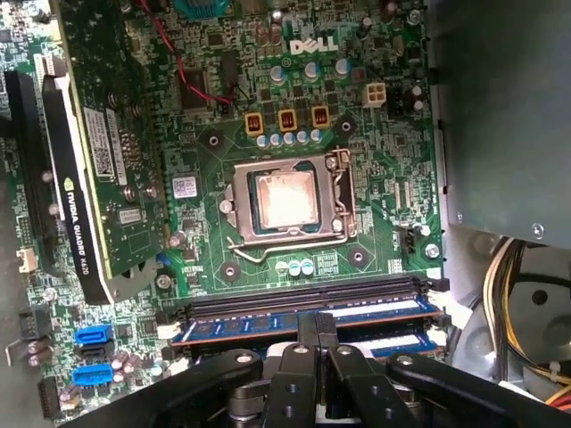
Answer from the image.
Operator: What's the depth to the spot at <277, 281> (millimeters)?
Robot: 207 millimeters
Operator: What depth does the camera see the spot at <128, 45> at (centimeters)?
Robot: 17.6 centimeters
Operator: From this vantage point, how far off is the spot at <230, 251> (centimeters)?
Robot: 20.5 centimeters
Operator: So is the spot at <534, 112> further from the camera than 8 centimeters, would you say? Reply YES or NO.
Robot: YES
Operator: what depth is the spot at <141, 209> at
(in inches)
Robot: 6.5 inches
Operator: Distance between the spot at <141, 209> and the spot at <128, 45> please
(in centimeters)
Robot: 8.4 centimeters
